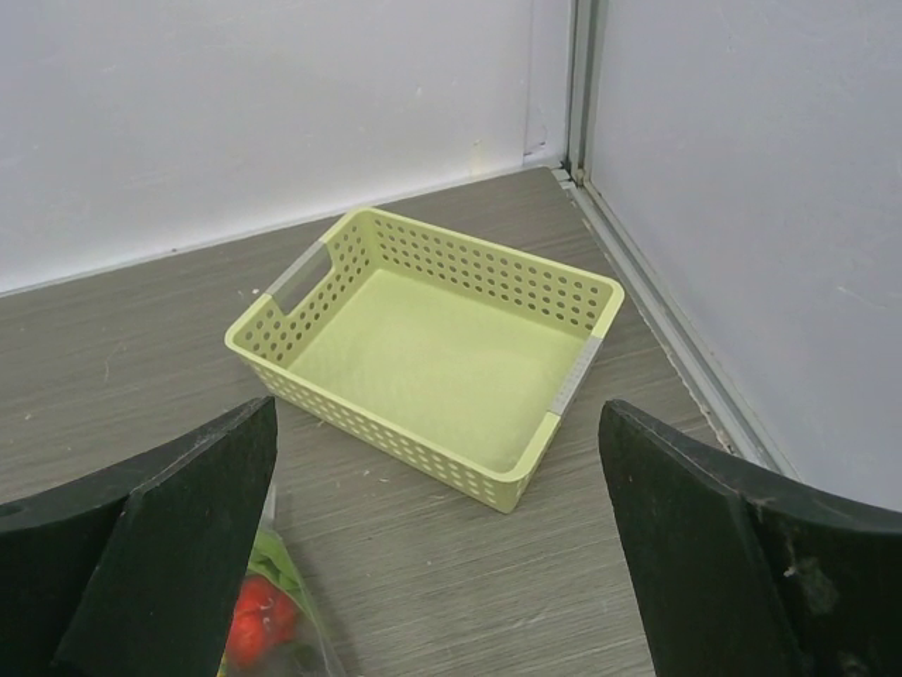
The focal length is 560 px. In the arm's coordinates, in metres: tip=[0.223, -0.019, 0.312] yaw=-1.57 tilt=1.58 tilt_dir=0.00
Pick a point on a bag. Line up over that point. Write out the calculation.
Bag: pixel (276, 638)
Spot straight below the gripper: (496, 655)
Offset right in the image ≈ -0.140 m
Offset up in the image ≈ 0.003 m
Image right, in the arm's axes = (cos(yaw), sin(yaw)) = (cos(-1.57), sin(-1.57)) = (0.001, -1.000)
Image up, in the arm's axes = (-sin(yaw), cos(yaw)) = (1.000, 0.001)
Move = offset right × image right + offset up × image up = -0.140 × (0.001, -1.000) + 0.003 × (1.000, 0.001) = (0.003, 0.140) m
Goal = tip + move = (0.223, -0.019) + (0.003, 0.140) = (0.226, 0.121) m
Distance to move = √(0.003² + 0.140²) = 0.140 m
Already lined up (within 0.02 m)? 0.140 ≥ 0.02, so no
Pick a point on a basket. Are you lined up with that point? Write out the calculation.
Basket: pixel (440, 344)
Spot straight below the gripper: (496, 655)
Offset right in the image ≈ -0.040 m
Offset up in the image ≈ 0.276 m
Image right, in the arm's axes = (cos(yaw), sin(yaw)) = (cos(-1.57), sin(-1.57)) = (0.001, -1.000)
Image up, in the arm's axes = (-sin(yaw), cos(yaw)) = (1.000, 0.001)
Move = offset right × image right + offset up × image up = -0.040 × (0.001, -1.000) + 0.276 × (1.000, 0.001) = (0.276, 0.040) m
Goal = tip + move = (0.223, -0.019) + (0.276, 0.040) = (0.499, 0.021) m
Distance to move = √(0.276² + 0.040²) = 0.279 m
Lined up (within 0.02 m)? 0.279 ≥ 0.02, so no
